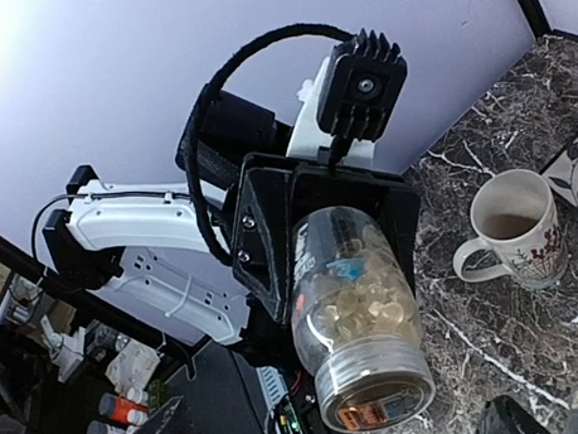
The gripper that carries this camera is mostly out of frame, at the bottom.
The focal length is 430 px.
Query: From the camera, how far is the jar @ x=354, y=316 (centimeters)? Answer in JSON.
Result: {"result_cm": 14.7}
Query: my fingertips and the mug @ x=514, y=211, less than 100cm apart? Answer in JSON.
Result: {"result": true}
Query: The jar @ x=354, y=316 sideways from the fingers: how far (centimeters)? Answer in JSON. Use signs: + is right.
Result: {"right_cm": 0.5}
